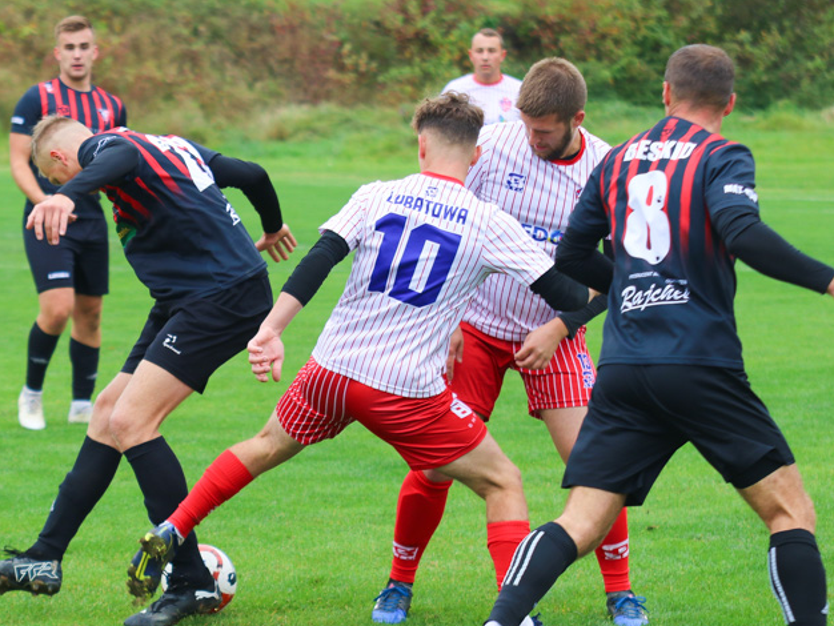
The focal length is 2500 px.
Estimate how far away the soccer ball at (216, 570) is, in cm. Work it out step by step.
Opposite edges: (166, 565), (234, 596)
Physical size: about 30.6 cm
Size in pixels = sqrt((234 - 166)^2 + (596 - 565)^2) = 75 px
Distance from the camera = focal length * physical size / size in pixels = 2500 * 30.6 / 75 = 1020.0 cm
